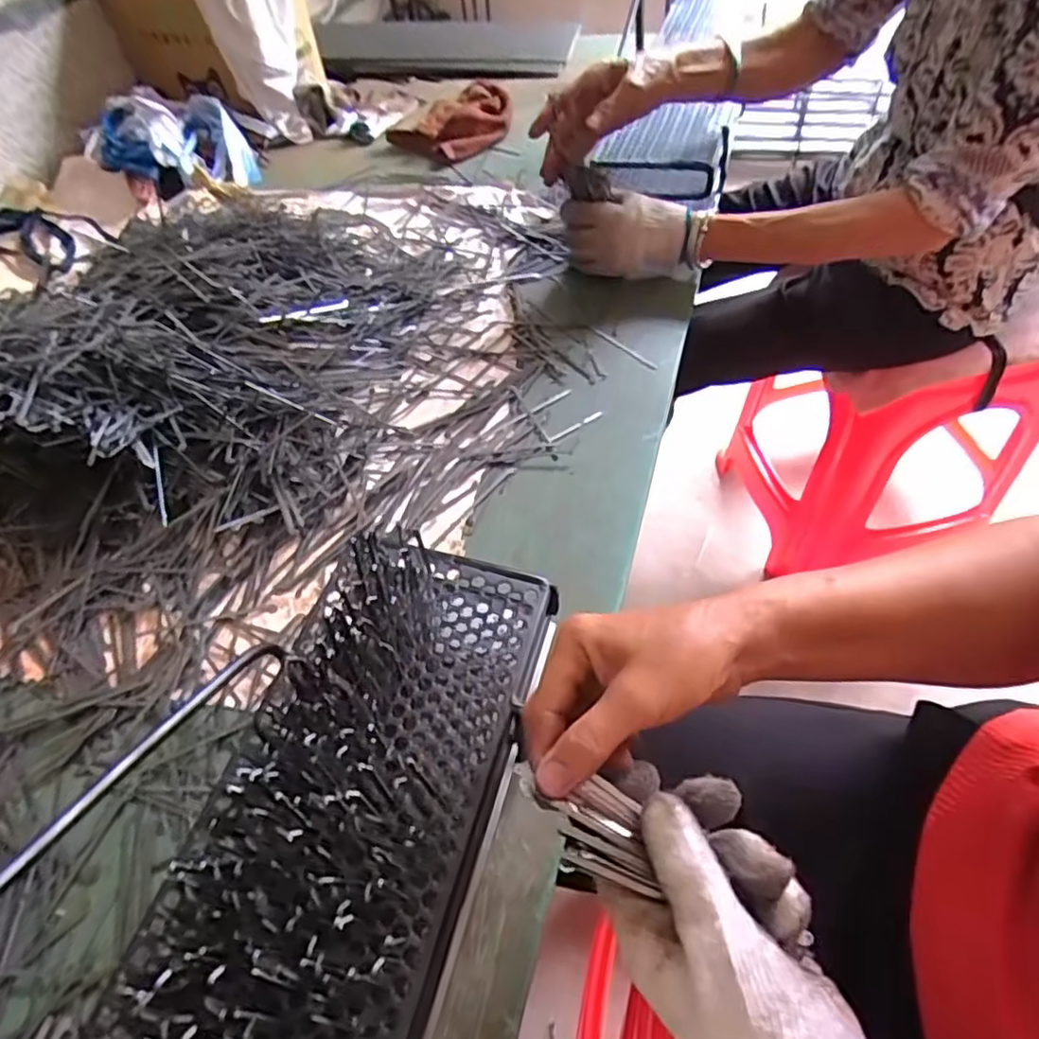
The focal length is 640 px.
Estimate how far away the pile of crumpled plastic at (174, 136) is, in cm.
102.8
